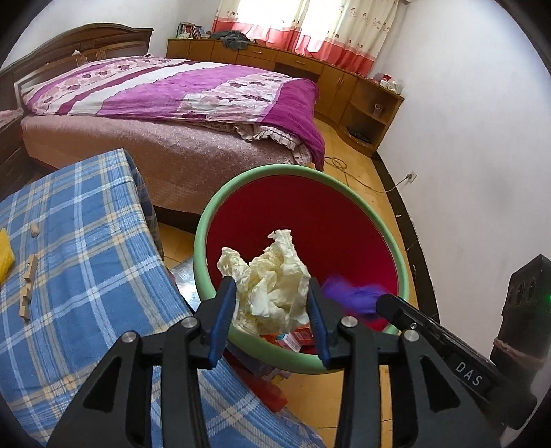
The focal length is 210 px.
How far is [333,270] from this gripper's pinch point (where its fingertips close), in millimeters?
234

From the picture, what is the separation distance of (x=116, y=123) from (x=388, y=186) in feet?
6.296

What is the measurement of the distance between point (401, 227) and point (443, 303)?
679mm

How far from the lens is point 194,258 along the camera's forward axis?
0.581 feet

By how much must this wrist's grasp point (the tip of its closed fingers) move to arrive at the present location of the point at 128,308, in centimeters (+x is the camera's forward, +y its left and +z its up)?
(1.3, 12.6, -3.6)

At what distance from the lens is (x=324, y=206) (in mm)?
305

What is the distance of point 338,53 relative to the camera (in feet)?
6.901

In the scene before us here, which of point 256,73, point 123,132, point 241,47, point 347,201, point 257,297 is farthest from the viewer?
point 241,47

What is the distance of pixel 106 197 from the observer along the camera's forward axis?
0.212 metres

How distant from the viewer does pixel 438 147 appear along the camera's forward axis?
103.3cm

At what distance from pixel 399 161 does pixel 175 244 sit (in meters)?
1.775

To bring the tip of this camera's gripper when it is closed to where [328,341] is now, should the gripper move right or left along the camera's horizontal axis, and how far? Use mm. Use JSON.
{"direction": "right", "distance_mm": 20}

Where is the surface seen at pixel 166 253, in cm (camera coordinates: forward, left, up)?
(74.7, 41.5, -10.0)

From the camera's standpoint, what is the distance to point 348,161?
1.820 meters

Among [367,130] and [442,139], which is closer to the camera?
[442,139]

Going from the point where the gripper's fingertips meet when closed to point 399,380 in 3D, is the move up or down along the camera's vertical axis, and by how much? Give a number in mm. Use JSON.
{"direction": "down", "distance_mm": 17}

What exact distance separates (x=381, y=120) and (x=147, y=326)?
2.439m

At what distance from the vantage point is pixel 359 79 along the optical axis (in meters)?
1.818

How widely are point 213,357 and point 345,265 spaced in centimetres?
29.0

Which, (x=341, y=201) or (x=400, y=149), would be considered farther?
(x=400, y=149)

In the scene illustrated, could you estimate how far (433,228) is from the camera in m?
1.005

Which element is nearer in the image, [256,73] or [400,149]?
[256,73]

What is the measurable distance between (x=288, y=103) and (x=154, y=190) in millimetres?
618

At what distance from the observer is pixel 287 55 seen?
2050mm

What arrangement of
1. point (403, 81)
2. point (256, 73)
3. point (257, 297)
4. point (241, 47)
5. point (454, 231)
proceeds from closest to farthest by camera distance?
point (257, 297) < point (454, 231) < point (256, 73) < point (403, 81) < point (241, 47)

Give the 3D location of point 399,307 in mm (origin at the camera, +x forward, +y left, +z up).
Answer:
(130, -95, -60)

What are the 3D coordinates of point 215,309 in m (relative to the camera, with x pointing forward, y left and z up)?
(0.082, 0.024, -0.034)
